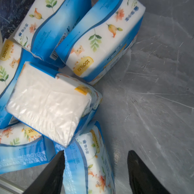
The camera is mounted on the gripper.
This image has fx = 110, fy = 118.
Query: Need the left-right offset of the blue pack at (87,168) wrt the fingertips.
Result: left by 0.6in
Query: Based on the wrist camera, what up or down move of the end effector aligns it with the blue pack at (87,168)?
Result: down by 2.8in
